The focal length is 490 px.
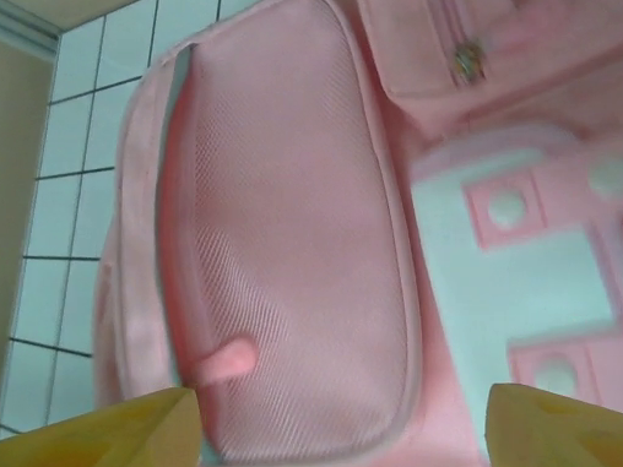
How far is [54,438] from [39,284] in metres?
0.587

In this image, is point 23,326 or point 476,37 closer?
point 476,37

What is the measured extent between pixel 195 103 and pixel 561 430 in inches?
8.94

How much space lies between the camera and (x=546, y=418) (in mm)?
72

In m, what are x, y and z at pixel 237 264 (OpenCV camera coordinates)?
(-0.033, 0.014, 0.219)

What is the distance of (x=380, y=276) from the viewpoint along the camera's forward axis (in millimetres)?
187

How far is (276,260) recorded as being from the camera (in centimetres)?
21.3

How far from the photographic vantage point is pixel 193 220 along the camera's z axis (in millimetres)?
233

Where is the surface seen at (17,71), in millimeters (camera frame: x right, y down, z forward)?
(-395, -218, 662)

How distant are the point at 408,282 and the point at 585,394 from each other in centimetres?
7.0

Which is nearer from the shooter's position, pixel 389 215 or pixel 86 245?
pixel 389 215

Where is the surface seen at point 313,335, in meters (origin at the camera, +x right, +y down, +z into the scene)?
(0.001, 0.042, 0.199)

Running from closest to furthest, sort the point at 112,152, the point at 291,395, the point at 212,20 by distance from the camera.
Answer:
the point at 291,395 < the point at 212,20 < the point at 112,152

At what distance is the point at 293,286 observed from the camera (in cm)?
20.7

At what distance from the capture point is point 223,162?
0.237 meters

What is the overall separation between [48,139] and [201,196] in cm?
49.6

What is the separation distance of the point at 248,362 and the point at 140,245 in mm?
81

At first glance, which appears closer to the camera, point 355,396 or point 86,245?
point 355,396

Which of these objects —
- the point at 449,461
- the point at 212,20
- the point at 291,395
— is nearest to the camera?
the point at 449,461

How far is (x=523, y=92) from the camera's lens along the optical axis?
181mm

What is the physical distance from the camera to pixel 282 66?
0.232 metres

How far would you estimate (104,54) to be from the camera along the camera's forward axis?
1.911 ft

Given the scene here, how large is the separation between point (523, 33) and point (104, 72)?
52.5 centimetres
